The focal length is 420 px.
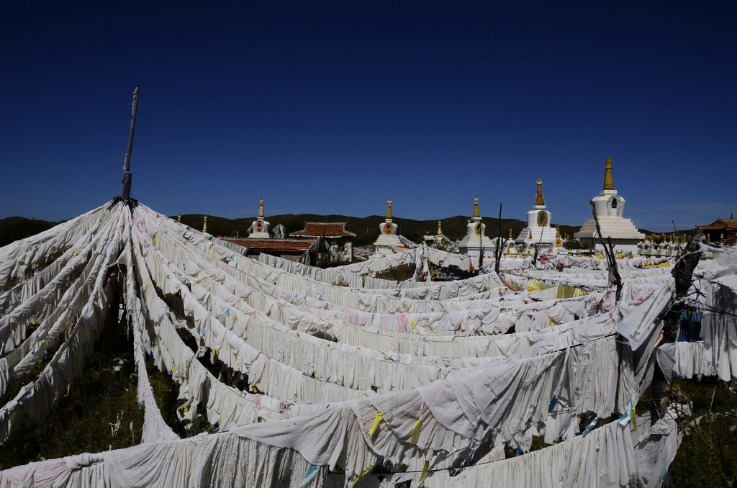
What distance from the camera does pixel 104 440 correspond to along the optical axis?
6258mm

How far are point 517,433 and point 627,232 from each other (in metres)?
37.8

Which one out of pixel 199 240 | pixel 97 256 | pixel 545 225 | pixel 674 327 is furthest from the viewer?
pixel 545 225

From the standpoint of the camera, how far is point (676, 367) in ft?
26.1

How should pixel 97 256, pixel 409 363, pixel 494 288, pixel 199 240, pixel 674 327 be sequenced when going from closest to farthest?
pixel 674 327
pixel 409 363
pixel 97 256
pixel 199 240
pixel 494 288

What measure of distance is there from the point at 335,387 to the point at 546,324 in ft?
20.3

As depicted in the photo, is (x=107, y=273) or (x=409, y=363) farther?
(x=107, y=273)

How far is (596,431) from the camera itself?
15.2ft

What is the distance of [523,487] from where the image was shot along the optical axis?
4.40 metres

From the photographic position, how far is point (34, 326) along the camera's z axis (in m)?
6.93

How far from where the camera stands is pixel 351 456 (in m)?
3.80

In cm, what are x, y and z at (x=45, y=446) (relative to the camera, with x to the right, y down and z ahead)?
(-457, 287, 598)

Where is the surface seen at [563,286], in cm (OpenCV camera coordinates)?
(574, 126, 1242)

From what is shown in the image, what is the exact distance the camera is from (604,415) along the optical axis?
5.02 metres

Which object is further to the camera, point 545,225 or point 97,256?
point 545,225

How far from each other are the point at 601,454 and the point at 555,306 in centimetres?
543

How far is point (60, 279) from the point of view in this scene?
7070 mm

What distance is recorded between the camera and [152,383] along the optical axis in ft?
26.3

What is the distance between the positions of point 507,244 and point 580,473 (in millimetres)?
29590

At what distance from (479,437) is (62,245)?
8213mm

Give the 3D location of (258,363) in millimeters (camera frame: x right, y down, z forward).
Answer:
(-1597, 1732, 6109)

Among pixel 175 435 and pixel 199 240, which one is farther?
pixel 199 240

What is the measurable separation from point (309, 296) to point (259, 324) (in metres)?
3.40
